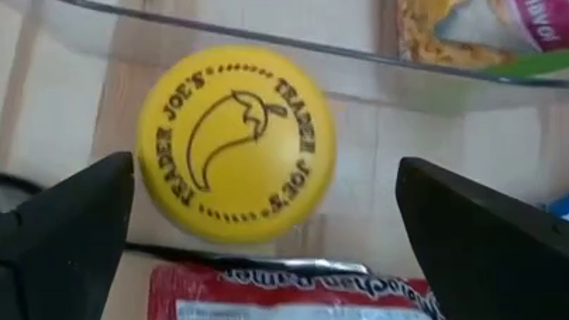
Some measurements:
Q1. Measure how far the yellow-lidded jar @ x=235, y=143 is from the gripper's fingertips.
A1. Roughly 1 cm.

